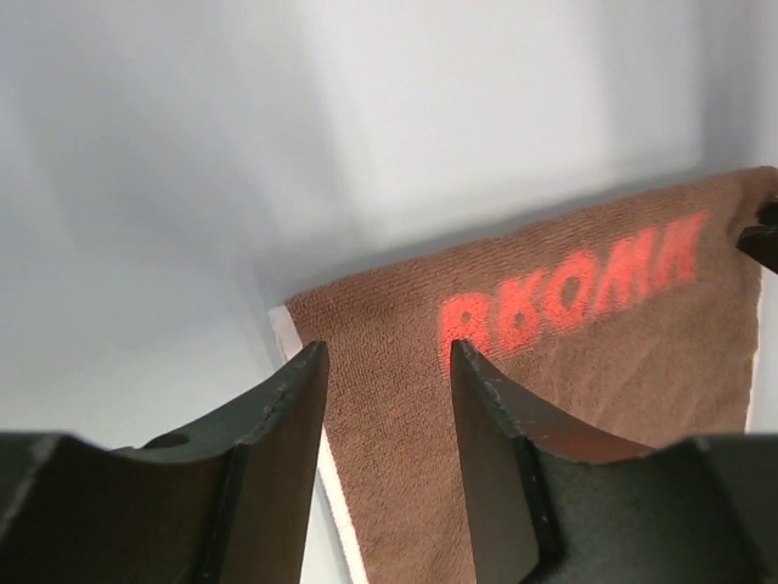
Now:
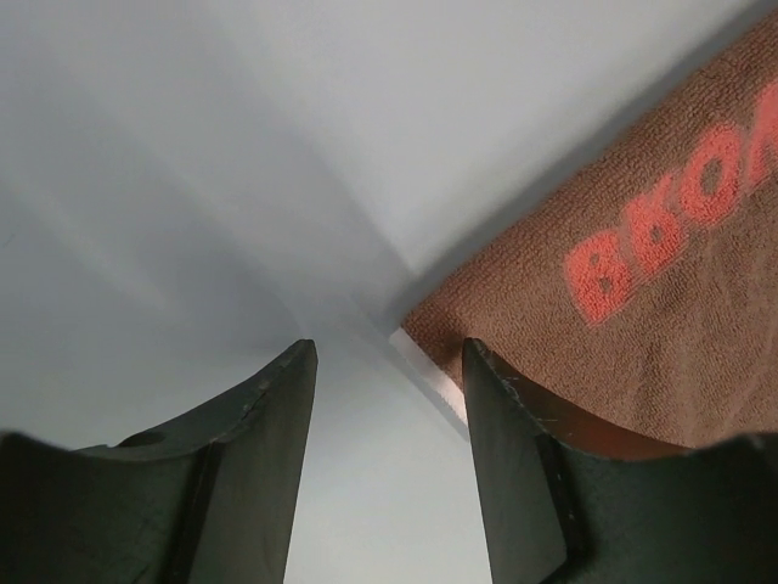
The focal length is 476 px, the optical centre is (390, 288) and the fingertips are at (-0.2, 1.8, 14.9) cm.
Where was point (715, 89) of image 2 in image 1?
[589, 225]
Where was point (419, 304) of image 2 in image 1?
[308, 289]
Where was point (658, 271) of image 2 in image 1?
[511, 352]
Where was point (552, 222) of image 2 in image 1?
[443, 266]
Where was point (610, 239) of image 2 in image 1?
[483, 305]
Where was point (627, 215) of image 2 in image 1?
[501, 291]
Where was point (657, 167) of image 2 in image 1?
[534, 260]
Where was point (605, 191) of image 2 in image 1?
[492, 261]
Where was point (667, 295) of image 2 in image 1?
[513, 375]
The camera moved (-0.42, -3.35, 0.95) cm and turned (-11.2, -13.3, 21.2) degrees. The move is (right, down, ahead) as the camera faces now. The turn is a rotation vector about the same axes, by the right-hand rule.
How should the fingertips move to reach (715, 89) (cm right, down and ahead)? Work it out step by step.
In image 1: (589, 225)
Lens distortion: small
Corrected for the turn = (589, 225) rotated by (11.2, 13.3, -21.2) degrees = (687, 6)
Parallax in y = 6 - 89 = -83 px
Pixels from centre = 6 - 288 = -282 px
Depth = (focal length * move down - pixels from centre * move ahead) / parallax = (476 * (-3.35) - (-282) * 0.95) / (-83) = (-1594.6 - (-267.9)) / (-83) = -1326.7 / (-83) = 16.0 cm
Right of the camera: about 11.1 cm
Down from the camera: about -6.7 cm
Offset = (right, down, depth) - fingertips = (11.1, -6.7, 16.0) - (-0.2, 1.8, 14.9) = (11.3, -8.5, 1.1) cm
Would closing now pinch that exact spot? no
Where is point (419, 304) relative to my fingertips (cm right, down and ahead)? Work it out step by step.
In image 1: (308, 289)
Lens distortion: small
Corrected for the turn = (308, 289) rotated by (11.2, 13.3, -21.2) degrees = (405, 207)
Parallax in y = 207 - 304 = -97 px
Pixels from centre = 207 - 288 = -81 px
Depth = (focal length * move down - pixels from centre * move ahead) / parallax = (476 * (-3.35) - (-81) * 0.95) / (-97) = (-1594.6 - (-76.95)) / (-97) = -1517.65 / (-97) = 15.6 cm
Right of the camera = (x - centre x) * depth / focal length = (419 - 390) * 15.6 / 476 = 1.0 cm
Down from the camera = (y - centre y) * depth / focal length = (304 - 288) * 15.6 / 476 = 0.5 cm
Offset = (right, down, depth) - fingertips = (1.0, 0.5, 15.6) - (-0.2, 1.8, 14.9) = (1.2, -1.3, 0.7) cm
Would closing now pinch that exact spot? maybe
